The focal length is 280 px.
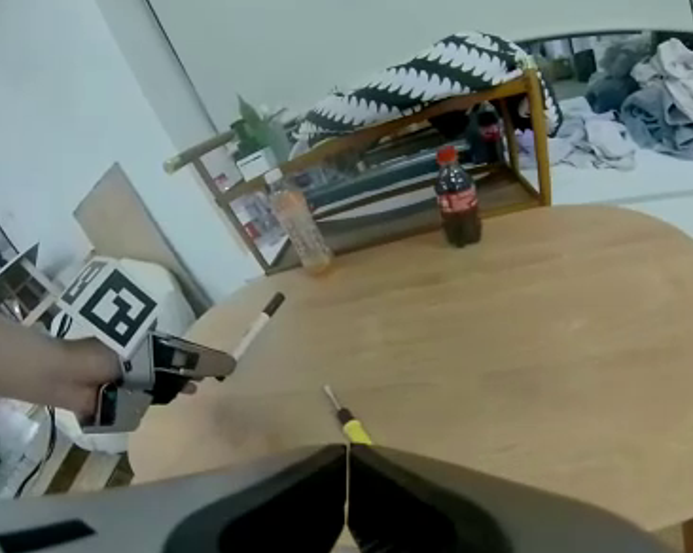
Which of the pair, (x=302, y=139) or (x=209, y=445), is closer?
(x=209, y=445)

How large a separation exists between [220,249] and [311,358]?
0.91 meters

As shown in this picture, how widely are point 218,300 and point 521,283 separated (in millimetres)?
1329

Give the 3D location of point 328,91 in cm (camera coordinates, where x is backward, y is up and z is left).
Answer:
(-87.4, 60.7, 5.9)

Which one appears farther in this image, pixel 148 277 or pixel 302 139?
pixel 148 277

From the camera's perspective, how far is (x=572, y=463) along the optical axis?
165mm

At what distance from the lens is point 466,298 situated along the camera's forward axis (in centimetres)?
37.0

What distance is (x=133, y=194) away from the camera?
1.06 meters

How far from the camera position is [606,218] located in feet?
1.23

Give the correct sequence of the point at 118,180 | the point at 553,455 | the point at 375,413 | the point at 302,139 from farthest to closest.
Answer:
1. the point at 118,180
2. the point at 302,139
3. the point at 375,413
4. the point at 553,455

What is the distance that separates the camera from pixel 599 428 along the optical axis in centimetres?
17.4

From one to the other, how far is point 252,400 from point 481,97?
1.892 ft

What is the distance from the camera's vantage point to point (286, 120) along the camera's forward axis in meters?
0.62

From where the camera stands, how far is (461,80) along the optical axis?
14.86 inches

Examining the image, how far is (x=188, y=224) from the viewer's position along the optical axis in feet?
3.62

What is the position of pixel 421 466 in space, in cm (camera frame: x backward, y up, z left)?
(-8.2, -6.3, -2.5)

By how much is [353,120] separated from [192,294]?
1.20 m

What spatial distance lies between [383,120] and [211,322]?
21.97 inches

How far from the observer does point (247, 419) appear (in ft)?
1.15

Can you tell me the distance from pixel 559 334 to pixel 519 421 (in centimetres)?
11.4

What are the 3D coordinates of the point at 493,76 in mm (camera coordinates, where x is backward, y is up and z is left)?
(-372, 310, -219)

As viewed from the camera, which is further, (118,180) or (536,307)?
(118,180)

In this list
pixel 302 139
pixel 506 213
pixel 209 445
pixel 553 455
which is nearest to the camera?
pixel 553 455
